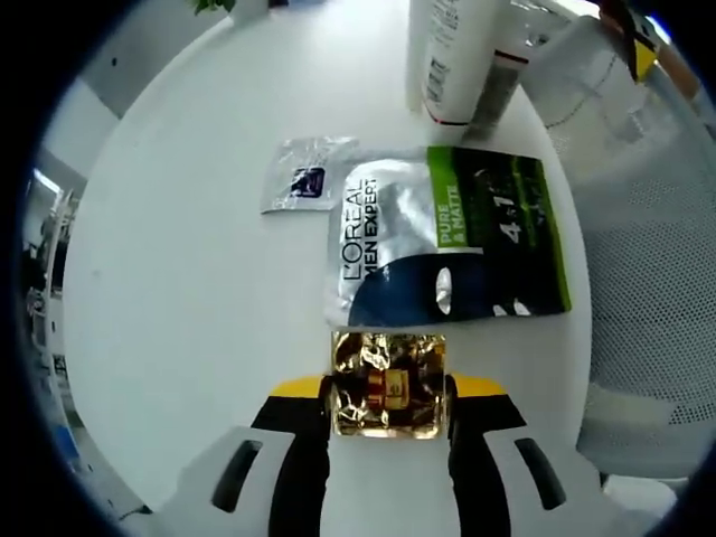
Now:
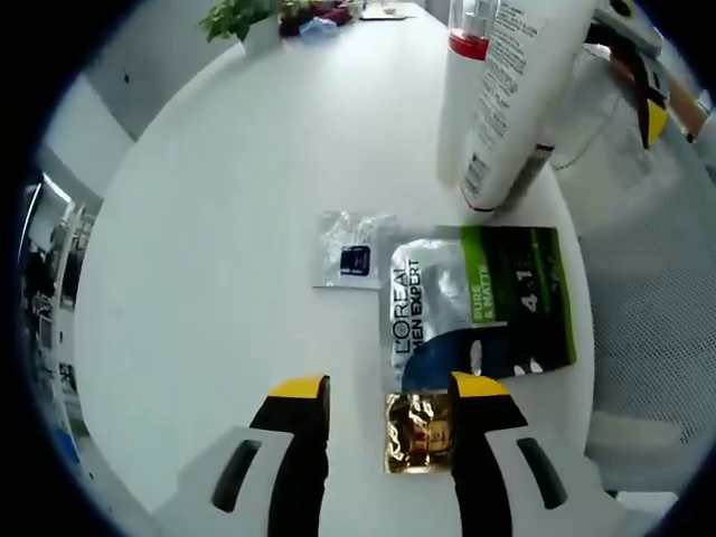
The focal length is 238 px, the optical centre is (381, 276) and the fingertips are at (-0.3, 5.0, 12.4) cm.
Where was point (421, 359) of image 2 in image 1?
[374, 288]
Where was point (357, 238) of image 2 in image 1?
[312, 162]
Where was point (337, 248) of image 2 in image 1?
[290, 173]
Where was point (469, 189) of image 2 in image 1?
[431, 99]
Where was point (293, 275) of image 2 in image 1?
[247, 206]
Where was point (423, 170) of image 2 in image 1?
[394, 104]
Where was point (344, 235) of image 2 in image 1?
[299, 160]
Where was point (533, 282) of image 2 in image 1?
[514, 210]
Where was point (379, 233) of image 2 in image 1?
[336, 155]
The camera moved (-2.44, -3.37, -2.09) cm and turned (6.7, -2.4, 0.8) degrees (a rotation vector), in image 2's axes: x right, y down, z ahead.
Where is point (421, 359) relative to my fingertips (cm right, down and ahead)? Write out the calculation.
Same point in image 1: (374, 288)
Lens distortion: too large to triangulate
Depth ≈ 14.9 cm
Right of the camera ≈ 2.7 cm
Down from the camera ≈ 5.5 cm
Offset = (right, down, depth) − fingertips = (2.7, 5.5, 14.9) − (-0.3, 5.0, 12.4) = (3.0, 0.5, 2.5) cm
Between the fingers? no
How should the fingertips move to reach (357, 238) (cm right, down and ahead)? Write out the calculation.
Same point in image 1: (312, 162)
Lens distortion: too large to triangulate
Depth ≈ 18.0 cm
Right of the camera = (x − centre x) × depth / focal length = (357 − 381) × 18.0 / 238 = -1.8 cm
Down from the camera = (y − centre y) × depth / focal length = (238 − 276) × 18.0 / 238 = -2.9 cm
Offset = (right, down, depth) − fingertips = (-1.8, -2.9, 18.0) − (-0.3, 5.0, 12.4) = (-1.5, -7.9, 5.6) cm
Between the fingers? no
